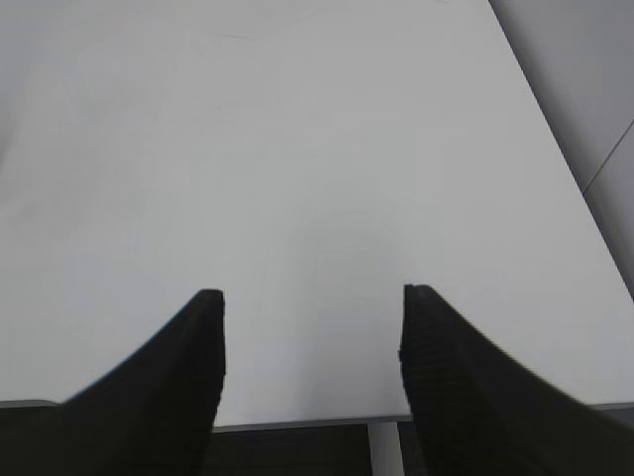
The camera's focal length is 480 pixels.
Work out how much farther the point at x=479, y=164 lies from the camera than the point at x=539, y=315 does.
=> Around 0.09 metres, I think.
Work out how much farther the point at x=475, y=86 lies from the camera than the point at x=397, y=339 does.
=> Around 0.17 metres, I think.
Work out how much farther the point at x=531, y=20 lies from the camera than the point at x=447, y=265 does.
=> Around 0.17 metres, I think.
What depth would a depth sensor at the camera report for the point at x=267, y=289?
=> Estimated at 0.39 metres.
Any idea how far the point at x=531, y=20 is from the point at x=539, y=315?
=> Around 0.37 metres, point to point.
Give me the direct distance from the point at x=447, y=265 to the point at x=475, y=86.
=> Approximately 0.24 metres.
